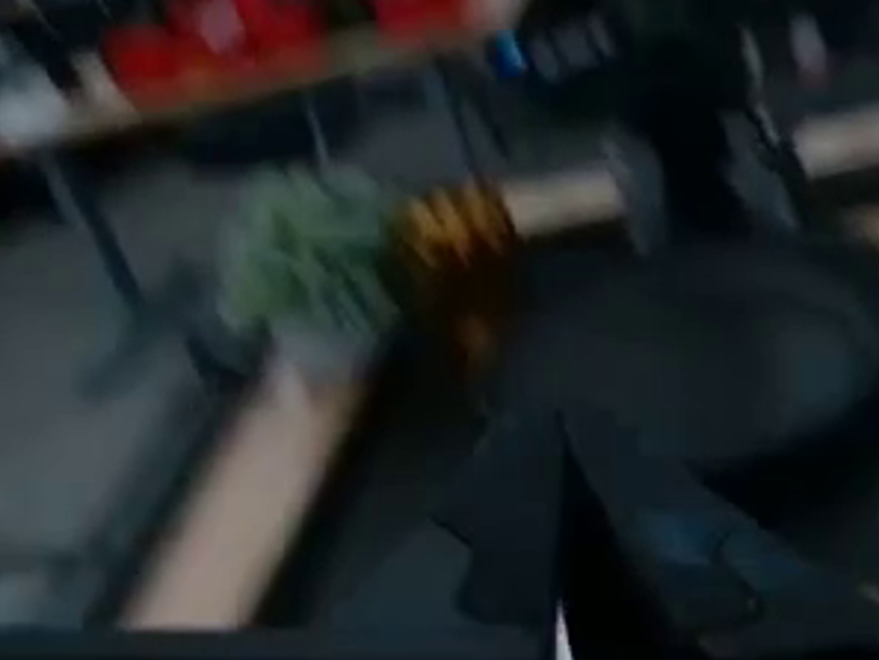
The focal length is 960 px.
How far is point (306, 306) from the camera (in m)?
0.657
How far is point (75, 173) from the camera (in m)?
2.743
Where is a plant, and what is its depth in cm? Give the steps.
Position in the image: (306, 250)
Endpoints: (226, 254), (386, 254)
Apparent span = 386 - 226 = 160 px
Real span ≈ 11.5 cm
Distance from the camera = focal length * real span / apparent span = 960 * 11.5 / 160 = 69.0 cm
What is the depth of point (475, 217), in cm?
72.3
